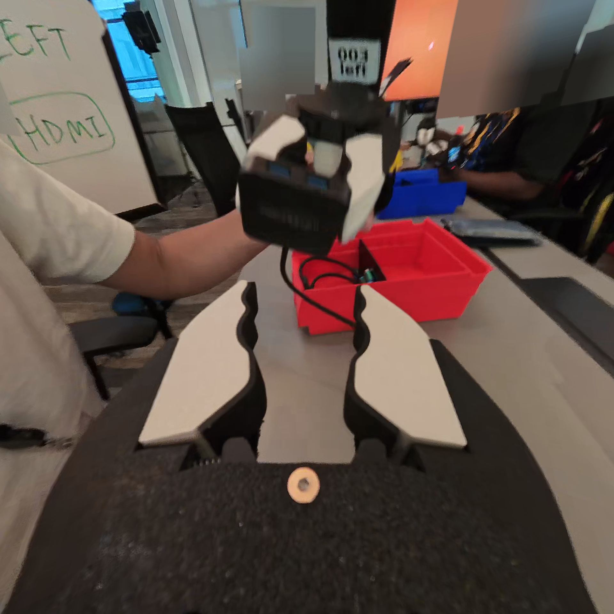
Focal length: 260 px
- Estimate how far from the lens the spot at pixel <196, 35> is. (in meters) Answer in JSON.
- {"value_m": 3.859}
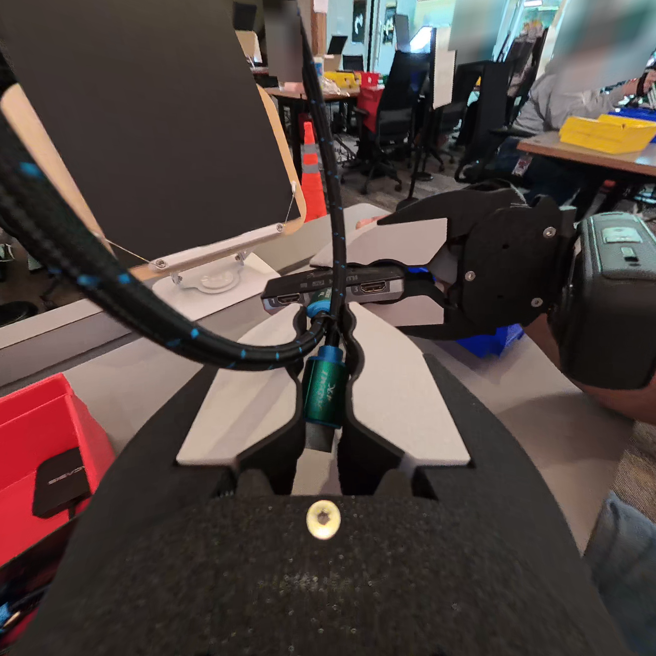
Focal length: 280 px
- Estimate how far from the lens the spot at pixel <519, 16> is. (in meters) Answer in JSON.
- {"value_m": 4.280}
